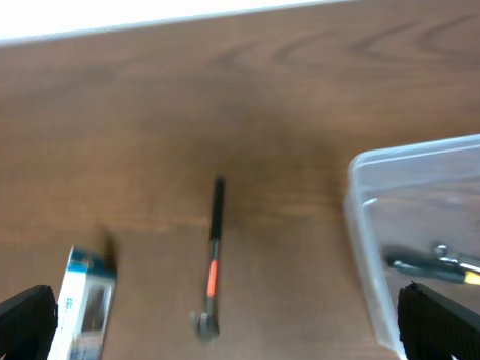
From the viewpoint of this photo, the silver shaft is 350 millimeters away.
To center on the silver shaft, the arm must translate right.
